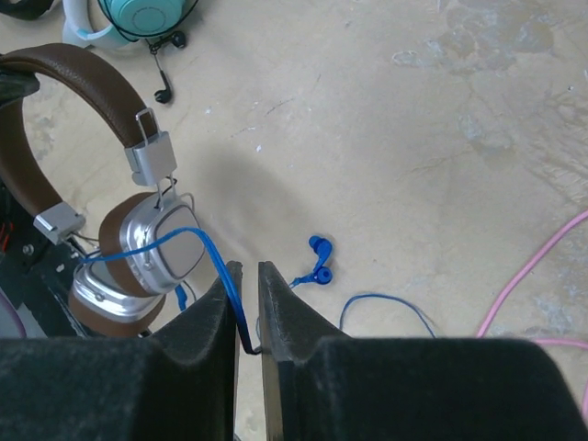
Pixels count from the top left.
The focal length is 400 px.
How far is the padded brown-and-silver headphones at pixel x=120, y=288 from the end effector fingertips?
Answer:
Roughly 18.9 centimetres.
